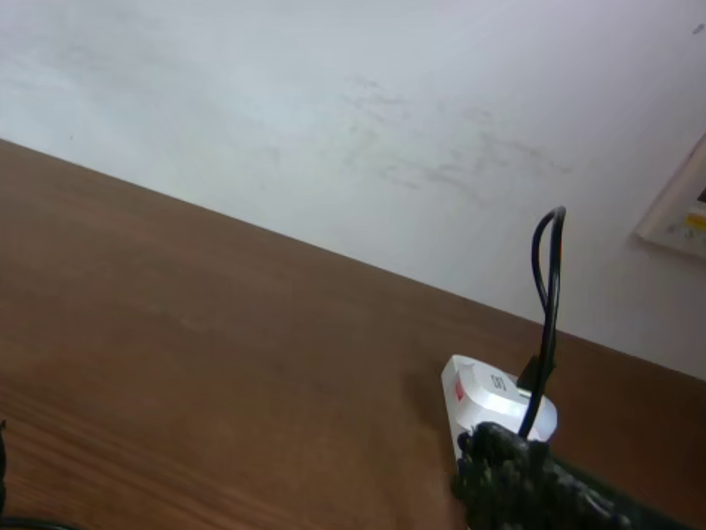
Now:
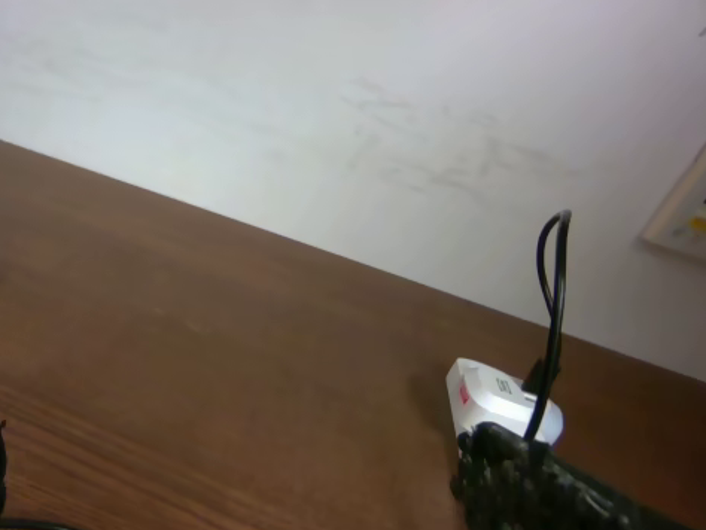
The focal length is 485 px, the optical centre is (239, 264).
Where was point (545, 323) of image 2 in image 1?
[540, 320]
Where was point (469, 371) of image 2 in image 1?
[465, 368]
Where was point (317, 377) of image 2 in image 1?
[313, 374]
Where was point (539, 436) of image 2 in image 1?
[534, 433]
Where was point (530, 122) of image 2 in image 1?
[526, 120]
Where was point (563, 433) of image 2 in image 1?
[558, 430]
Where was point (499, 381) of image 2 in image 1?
[494, 378]
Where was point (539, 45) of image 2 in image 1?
[535, 42]
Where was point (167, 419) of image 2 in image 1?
[163, 416]
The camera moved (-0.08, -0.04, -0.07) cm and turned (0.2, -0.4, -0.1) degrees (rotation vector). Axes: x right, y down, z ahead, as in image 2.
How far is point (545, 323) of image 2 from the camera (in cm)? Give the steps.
Match in image 1: (540, 320)
Lens distortion: small
With the camera's turn undone = (540, 320) rotated by (-0.2, 0.4, 0.1) degrees = (545, 322)
Parallax in y = 322 - 323 = -1 px, too small to triangulate
Estimated depth ≈ 60.1 cm
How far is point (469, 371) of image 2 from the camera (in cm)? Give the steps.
Match in image 1: (465, 368)
Lens distortion: small
With the camera's turn undone = (465, 368) rotated by (-0.2, 0.4, 0.1) degrees = (469, 371)
Parallax in x = 469 - 469 = 0 px, too small to triangulate
Estimated depth ≈ 36.2 cm
